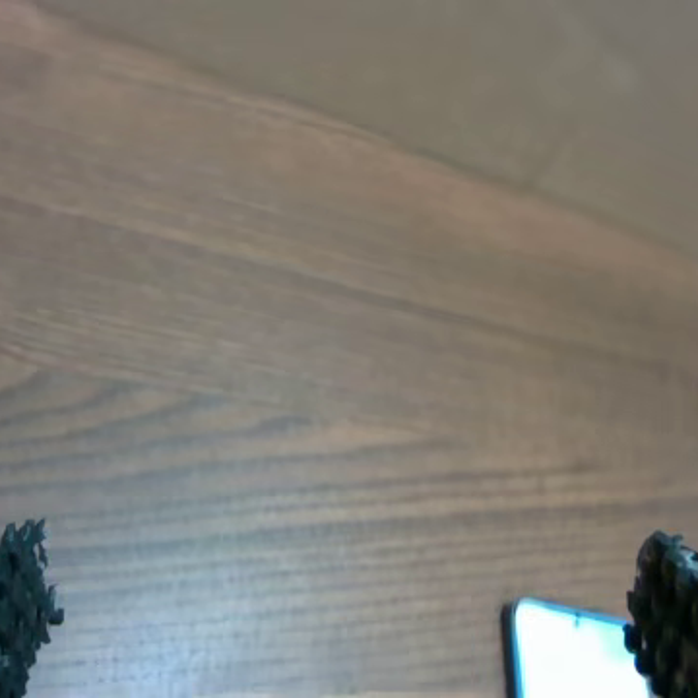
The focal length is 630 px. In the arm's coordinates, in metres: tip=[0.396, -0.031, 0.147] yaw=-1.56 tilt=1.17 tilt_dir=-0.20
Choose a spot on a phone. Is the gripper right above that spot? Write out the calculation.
Phone: pixel (569, 658)
Going straight down, the gripper lands: below the image
Error right in the image ≈ 0.185 m
Error up in the image ≈ 0.034 m
Image right, in the arm's axes = (cos(yaw), sin(yaw)) = (cos(-1.56), sin(-1.56)) = (0.011, -1.000)
Image up, in the arm's axes = (-sin(yaw), cos(yaw)) = (1.000, 0.011)
Move = error right × image right + error up × image up = 0.185 × (0.011, -1.000) + 0.034 × (1.000, 0.011) = (0.036, -0.185) m
Target = tip + move = (0.396, -0.031) + (0.036, -0.185) = (0.432, -0.216) m
Distance to move = √(0.036² + (-0.185)²) = 0.188 m
Lined up (within 0.02 m)? 0.188 ≥ 0.02, so no
